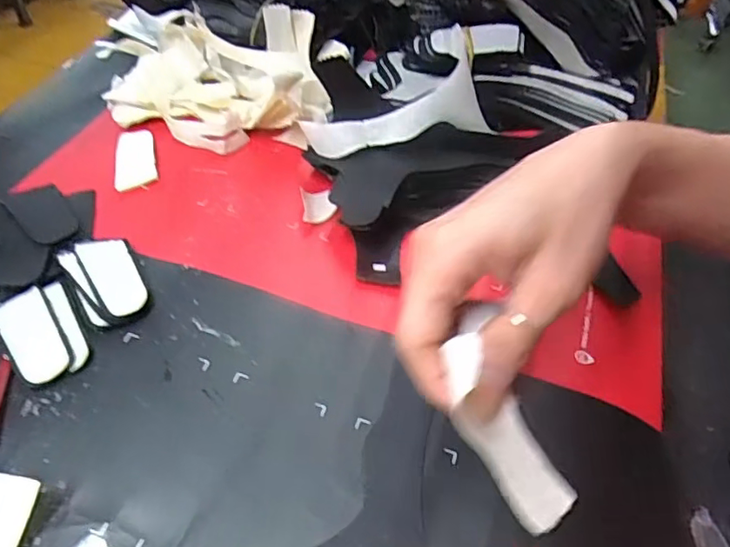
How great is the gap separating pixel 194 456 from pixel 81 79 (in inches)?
14.73

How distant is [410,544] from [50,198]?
32.8cm

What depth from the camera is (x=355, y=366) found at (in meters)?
0.324

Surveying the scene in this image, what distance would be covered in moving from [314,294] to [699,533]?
244 millimetres

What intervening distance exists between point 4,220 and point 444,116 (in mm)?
312

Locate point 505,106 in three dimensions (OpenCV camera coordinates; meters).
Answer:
(0.107, -0.128, 0.455)

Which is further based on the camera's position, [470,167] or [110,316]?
[470,167]

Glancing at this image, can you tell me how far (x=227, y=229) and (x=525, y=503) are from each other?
258 millimetres

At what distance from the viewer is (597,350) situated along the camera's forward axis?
0.344m

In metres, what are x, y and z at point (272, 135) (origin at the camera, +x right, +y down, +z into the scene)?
(-0.074, -0.111, 0.463)

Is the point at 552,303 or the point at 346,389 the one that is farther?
the point at 346,389

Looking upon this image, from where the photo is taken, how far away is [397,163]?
0.397 m

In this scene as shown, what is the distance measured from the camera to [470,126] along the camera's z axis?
0.429 meters

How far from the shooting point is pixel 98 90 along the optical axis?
48.4 cm

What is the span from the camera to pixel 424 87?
0.459 metres

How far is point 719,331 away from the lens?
43.4 cm

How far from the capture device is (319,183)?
42.8 centimetres

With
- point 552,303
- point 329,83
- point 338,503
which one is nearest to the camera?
point 552,303

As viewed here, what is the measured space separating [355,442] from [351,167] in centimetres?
19.4

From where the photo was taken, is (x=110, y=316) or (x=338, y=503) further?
(x=110, y=316)

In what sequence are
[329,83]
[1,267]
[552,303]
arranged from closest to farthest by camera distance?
[552,303]
[1,267]
[329,83]

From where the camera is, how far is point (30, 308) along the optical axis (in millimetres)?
330

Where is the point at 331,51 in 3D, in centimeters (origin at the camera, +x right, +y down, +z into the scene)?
(-3.0, -19.0, 50.0)
